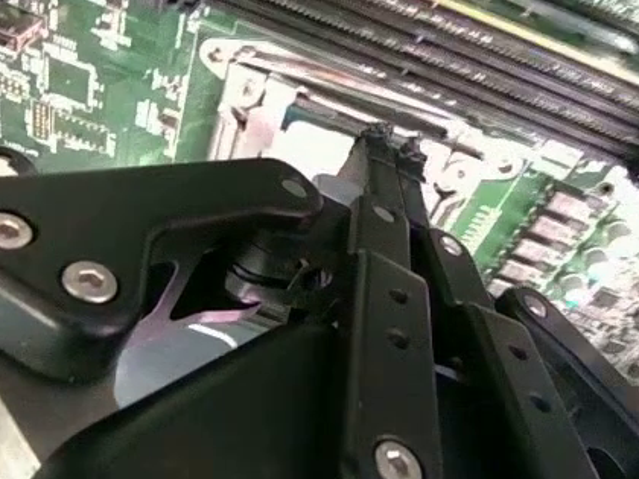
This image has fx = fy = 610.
Operator: Work out how far pixel (612, 259) is from the camera's viewpoint. In cm, please. Roughly is fine.
Robot: 19 cm
Operator: I need to know if pixel (420, 206) is closer than 10 cm to the camera. Reply YES or NO.
Robot: NO
Operator: Which one is closer to the lens, pixel (180, 87) or pixel (286, 268), in this image?
Robot: pixel (286, 268)
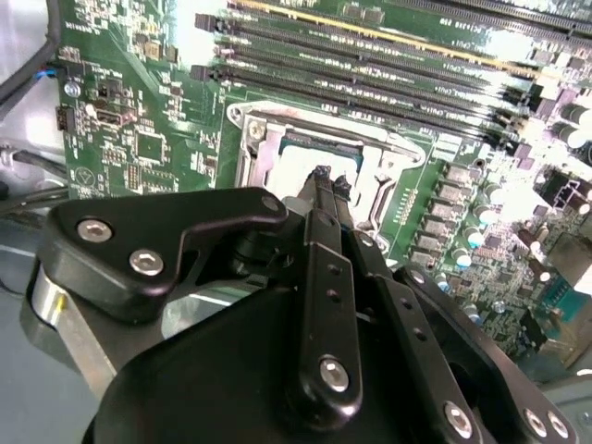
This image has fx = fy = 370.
Operator: Work out how far pixel (81, 356) is from the camera's viewpoint. In cm, please. Roughly is fine.
Robot: 7 cm
Operator: I need to know if pixel (99, 61) is closer than 11 cm to the camera. Reply YES or NO.
Robot: NO
Operator: Which one is closer to the lens, pixel (337, 35) or pixel (414, 305), in this image?
Robot: pixel (414, 305)
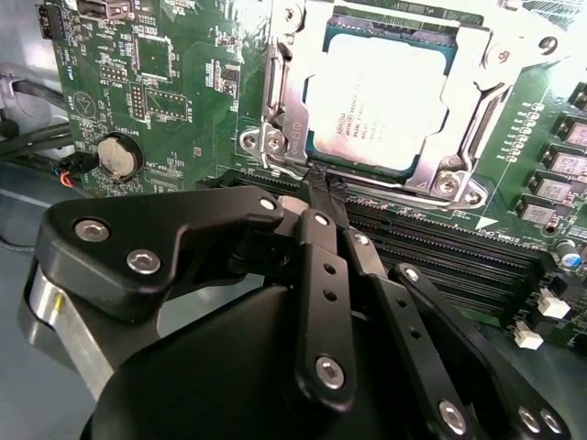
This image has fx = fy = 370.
Operator: Work out how far pixel (250, 331) is from the camera's viewpoint. In cm, please. Roughly is fine.
Robot: 7 cm
Operator: I need to know if pixel (126, 174) is closer than 30 cm to the camera. Reply YES or NO.
Robot: YES
Operator: Which one is closer to the lens, pixel (310, 70) or pixel (85, 302), in this image?
Robot: pixel (85, 302)
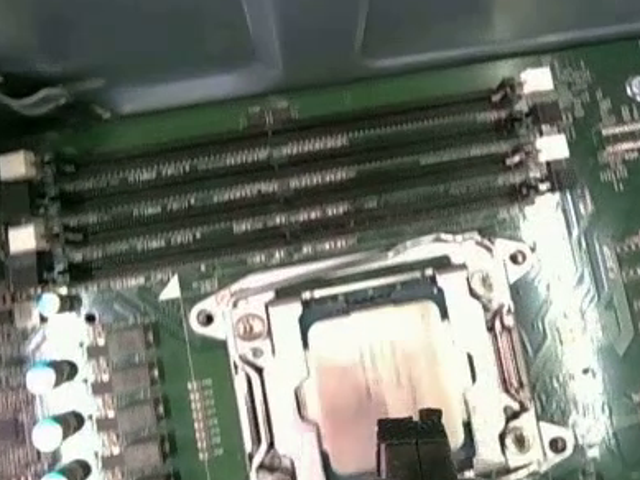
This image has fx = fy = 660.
Operator: Work out how far pixel (524, 278) is from the camera's viewpoint. In cm, please. Roughly is fine.
Robot: 20 cm
Operator: I need to know if pixel (398, 163) is closer than 8 cm to the camera. Reply YES or NO.
Robot: NO
Operator: Which one is closer to the lens, pixel (551, 5) or pixel (484, 110), in this image?
Robot: pixel (551, 5)
